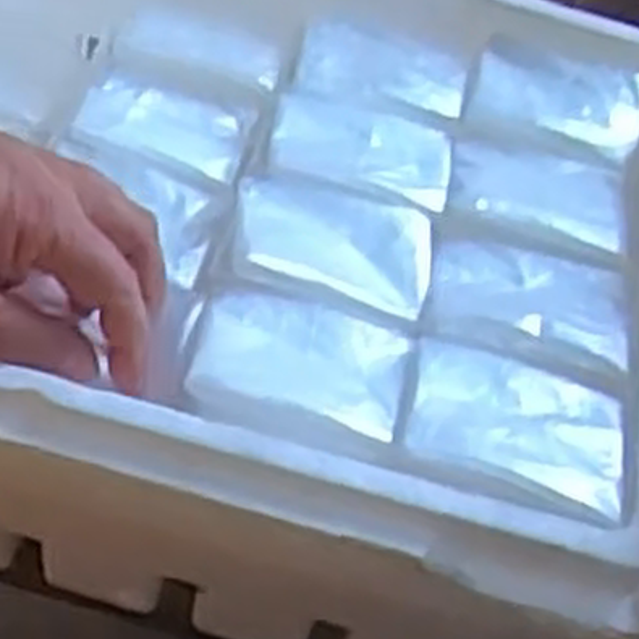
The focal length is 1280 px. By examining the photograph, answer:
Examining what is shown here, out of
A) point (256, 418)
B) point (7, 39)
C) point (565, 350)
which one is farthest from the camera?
point (7, 39)

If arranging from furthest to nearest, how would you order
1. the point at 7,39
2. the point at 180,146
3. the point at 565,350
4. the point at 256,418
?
the point at 7,39 → the point at 180,146 → the point at 565,350 → the point at 256,418

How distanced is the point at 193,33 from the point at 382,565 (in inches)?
11.58

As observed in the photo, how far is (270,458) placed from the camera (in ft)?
1.496

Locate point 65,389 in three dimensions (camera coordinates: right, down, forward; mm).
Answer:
(-91, 25, 455)

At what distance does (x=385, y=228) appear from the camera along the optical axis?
0.549 meters

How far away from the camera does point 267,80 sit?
2.032 ft

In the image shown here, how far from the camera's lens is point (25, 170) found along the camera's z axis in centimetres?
45.3

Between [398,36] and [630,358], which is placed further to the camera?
[398,36]

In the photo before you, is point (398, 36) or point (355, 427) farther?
point (398, 36)

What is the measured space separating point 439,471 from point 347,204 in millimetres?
145

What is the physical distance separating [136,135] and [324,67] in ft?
0.319

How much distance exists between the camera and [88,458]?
453 mm

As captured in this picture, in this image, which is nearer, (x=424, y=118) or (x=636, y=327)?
(x=636, y=327)

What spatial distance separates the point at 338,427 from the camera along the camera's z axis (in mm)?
465

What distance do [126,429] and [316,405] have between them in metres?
0.070

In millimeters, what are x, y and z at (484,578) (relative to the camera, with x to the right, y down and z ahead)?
(59, 93, 457)

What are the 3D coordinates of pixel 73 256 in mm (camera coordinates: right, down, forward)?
(-86, -22, 450)

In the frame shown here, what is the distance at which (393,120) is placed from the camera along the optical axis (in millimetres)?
599

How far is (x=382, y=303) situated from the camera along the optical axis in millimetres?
521

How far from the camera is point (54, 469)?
1.495 feet

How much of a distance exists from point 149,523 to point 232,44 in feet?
0.850
